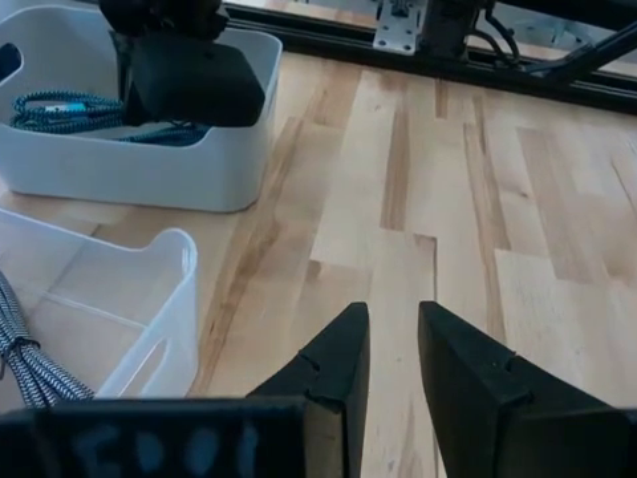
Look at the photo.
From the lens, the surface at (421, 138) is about 40.2 cm away.
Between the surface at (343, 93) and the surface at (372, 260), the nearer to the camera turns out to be the surface at (372, 260).
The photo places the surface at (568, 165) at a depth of 38.9 cm.
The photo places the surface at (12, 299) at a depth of 23.9 cm.
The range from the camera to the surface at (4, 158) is 28.8 cm.
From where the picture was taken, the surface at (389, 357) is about 23.9 cm away.
